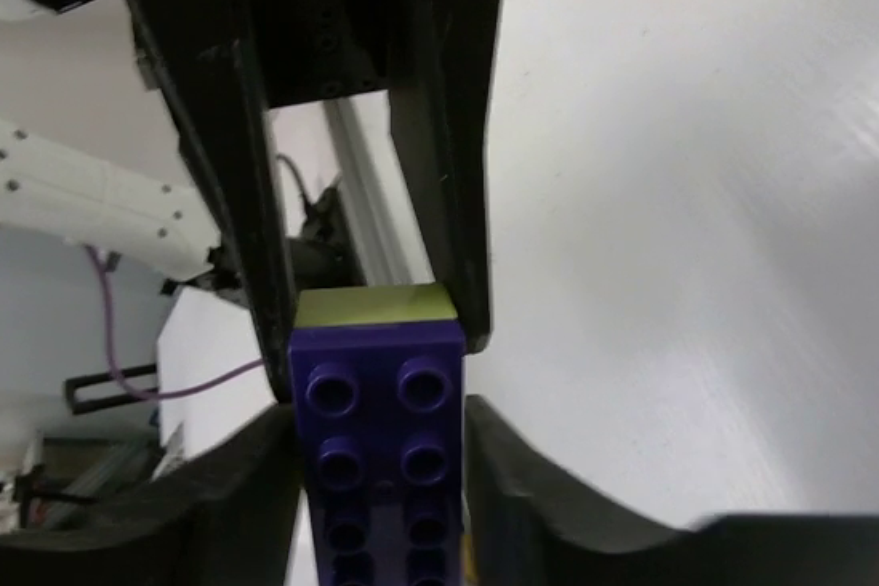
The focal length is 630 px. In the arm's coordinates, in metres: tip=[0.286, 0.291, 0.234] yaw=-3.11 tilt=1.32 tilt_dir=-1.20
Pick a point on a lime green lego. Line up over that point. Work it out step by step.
Lime green lego: pixel (341, 306)
Where the gripper would land: (784, 454)
Gap right in the picture ≈ 0.018 m (measured parallel to the ground, though from here the point appears left of the landing spot)
Gap up in the picture ≈ 0.015 m
Picture right, in the arm's axes = (cos(yaw), sin(yaw)) = (cos(-3.11), sin(-3.11)) = (-1.000, -0.032)
Picture up, in the arm's axes = (-sin(yaw), cos(yaw)) = (0.032, -1.000)
Move = gap right · picture right + gap up · picture up = 0.018 · (-1.000, -0.032) + 0.015 · (0.032, -1.000) = (-0.018, -0.016) m
Target = tip + move = (0.286, 0.291) + (-0.018, -0.016) = (0.268, 0.275) m
Distance to move = √((-0.018)² + (-0.016)²) = 0.024 m
Lined up already (within 0.02 m)? 0.024 ≥ 0.02, so no
